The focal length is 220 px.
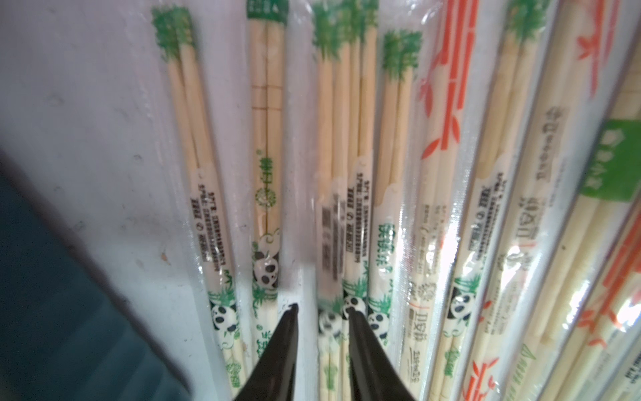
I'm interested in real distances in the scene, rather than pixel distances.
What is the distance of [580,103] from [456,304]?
84mm

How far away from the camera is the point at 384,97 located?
7.3 centimetres

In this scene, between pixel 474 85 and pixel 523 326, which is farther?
pixel 523 326

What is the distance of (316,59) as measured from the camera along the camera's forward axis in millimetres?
71

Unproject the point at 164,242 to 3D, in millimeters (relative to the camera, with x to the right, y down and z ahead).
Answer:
(-67, 18, 95)

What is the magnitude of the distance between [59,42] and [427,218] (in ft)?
0.44

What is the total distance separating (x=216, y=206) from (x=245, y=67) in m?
0.05

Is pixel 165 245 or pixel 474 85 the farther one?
pixel 165 245

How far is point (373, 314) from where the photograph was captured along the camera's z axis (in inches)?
4.20

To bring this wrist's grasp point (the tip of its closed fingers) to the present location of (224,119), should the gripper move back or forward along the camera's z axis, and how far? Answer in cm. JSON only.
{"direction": "back", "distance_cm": 1.8}

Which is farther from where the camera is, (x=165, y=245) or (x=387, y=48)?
(x=165, y=245)

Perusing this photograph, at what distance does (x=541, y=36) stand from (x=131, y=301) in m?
0.18

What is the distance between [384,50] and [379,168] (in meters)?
0.04

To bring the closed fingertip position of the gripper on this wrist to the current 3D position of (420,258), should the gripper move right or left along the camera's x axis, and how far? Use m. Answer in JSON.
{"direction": "right", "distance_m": 0.042}

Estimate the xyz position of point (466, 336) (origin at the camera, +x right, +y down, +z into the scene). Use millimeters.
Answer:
(73, 65, 111)

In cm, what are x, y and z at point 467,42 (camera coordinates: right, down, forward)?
(4.4, -4.3, 6.7)

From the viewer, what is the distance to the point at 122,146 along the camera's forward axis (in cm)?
8.1

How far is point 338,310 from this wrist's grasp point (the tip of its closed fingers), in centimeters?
1.3

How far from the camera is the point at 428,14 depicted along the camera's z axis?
0.07 metres

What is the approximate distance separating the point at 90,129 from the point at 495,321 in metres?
0.18

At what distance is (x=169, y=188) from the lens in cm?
8.7

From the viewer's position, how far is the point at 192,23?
6.8 cm

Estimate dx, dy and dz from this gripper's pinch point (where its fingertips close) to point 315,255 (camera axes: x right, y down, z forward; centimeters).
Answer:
(-0.2, -2.7, 0.2)

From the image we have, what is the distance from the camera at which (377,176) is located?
0.08 metres

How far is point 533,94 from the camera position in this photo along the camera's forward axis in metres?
0.07
